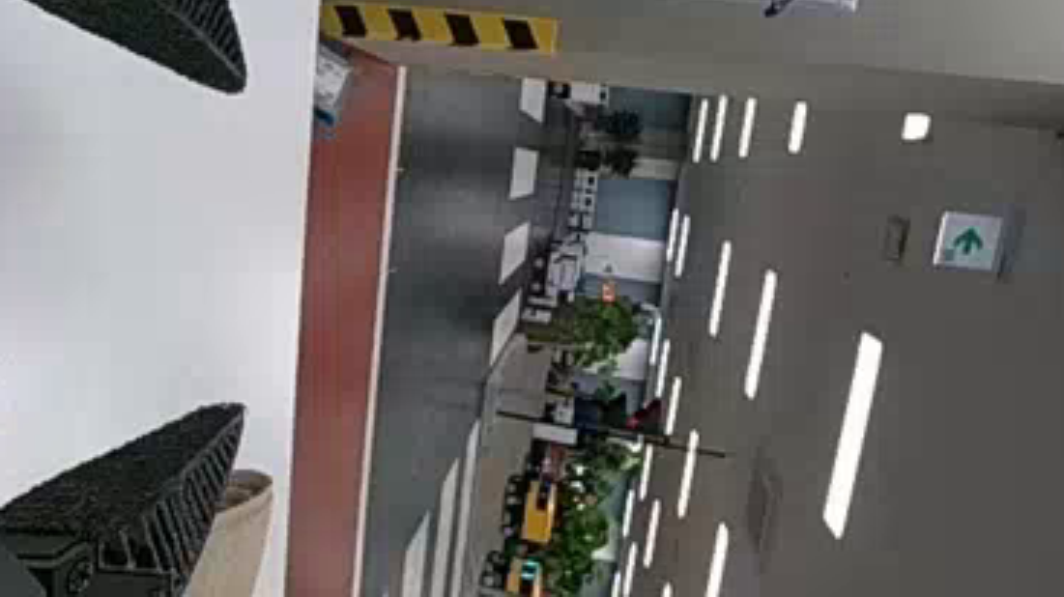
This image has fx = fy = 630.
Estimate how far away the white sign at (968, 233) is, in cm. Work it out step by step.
Physical span ≈ 22.9 cm
Endpoints: (965, 269), (971, 214)
Span in the image = sqrt((971 - 965)^2 + (269 - 214)^2) = 55 px
Distance = focal length * physical span / span in the image = 630 * 22.9 / 55 = 262.3 cm
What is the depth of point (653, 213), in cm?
1090.8
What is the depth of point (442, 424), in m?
4.851
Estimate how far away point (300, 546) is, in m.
2.750
